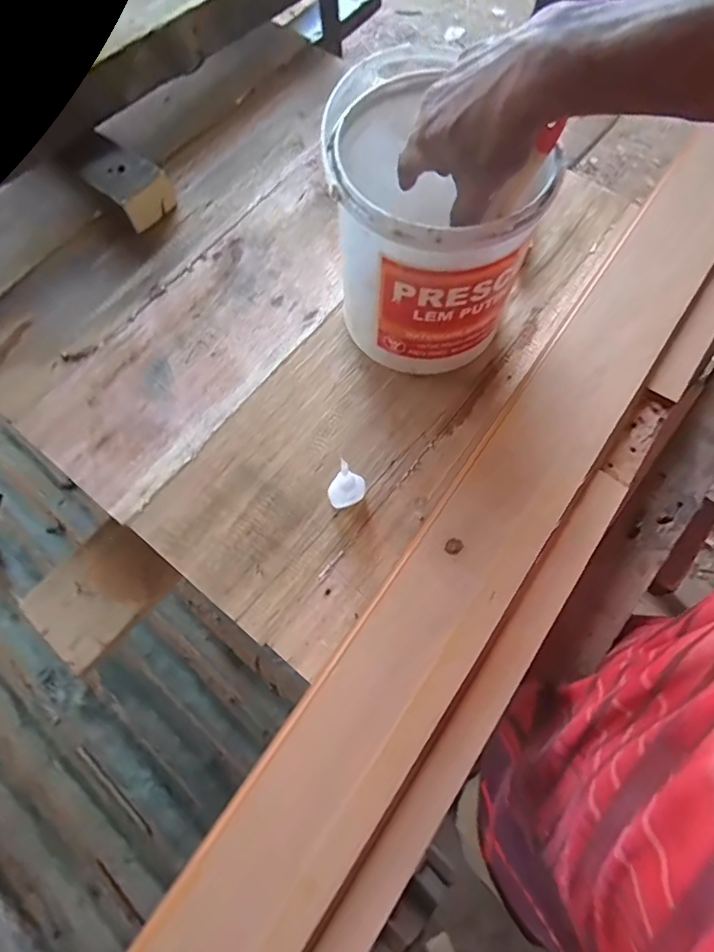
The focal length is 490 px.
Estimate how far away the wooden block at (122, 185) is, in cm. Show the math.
Edge pixels: (95, 158), (159, 221)
Actual span ~ 10.9 cm
Span in pixels = sqrt((159 - 95)**2 + (221 - 158)**2) = 90 px
Distance = focal length * actual span / span in pixels = 490 * 10.9 / 90 = 59.3 cm
